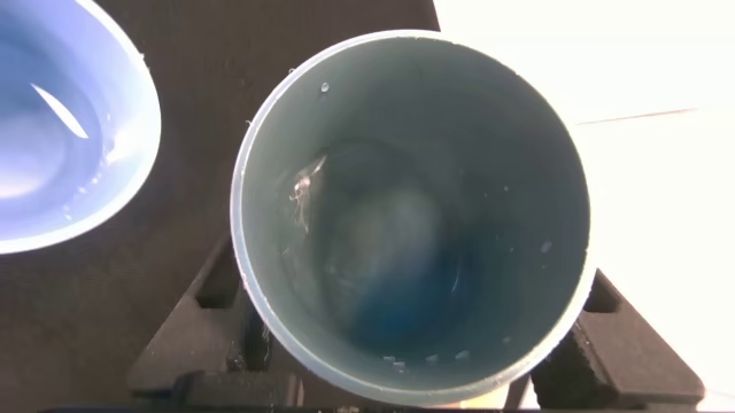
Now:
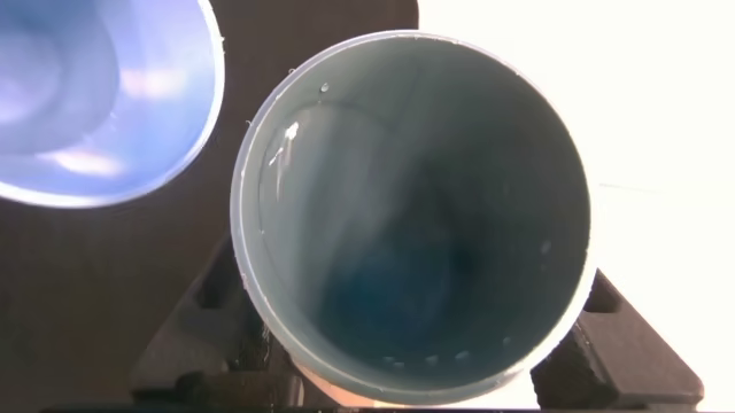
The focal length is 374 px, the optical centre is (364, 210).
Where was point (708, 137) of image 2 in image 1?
out of view
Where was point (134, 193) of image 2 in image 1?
[84, 226]
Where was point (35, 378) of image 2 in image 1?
out of view
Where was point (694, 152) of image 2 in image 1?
out of view
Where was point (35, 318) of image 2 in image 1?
[99, 362]
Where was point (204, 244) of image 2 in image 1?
hidden
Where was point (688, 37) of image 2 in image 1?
out of view
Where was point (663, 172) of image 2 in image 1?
out of view
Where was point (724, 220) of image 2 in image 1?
out of view
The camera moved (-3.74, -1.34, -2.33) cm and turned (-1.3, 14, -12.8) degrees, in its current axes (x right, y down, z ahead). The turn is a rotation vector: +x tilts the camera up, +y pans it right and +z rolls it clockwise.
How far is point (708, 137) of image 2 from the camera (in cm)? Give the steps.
Same point in image 1: out of view, so can't triangulate
Depth by eye ~ 38.9 cm
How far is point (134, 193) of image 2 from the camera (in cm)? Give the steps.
Same point in image 1: (84, 226)
Lens distortion: small
Corrected for the turn = (84, 226) rotated by (1.3, -14, 12.8) degrees = (-89, 129)
Disparity in x = -89 - 134 = -223 px
Pixels from centre = -89 - 364 = -453 px
Depth = (focal length * move right - pixels from centre * move ahead) / disparity = (374 * (-3.74) - (-453) * (-2.33)) / (-223) = (-1398.76 - 1055.49) / (-223) = -2454.25 / (-223) = 11.0 cm
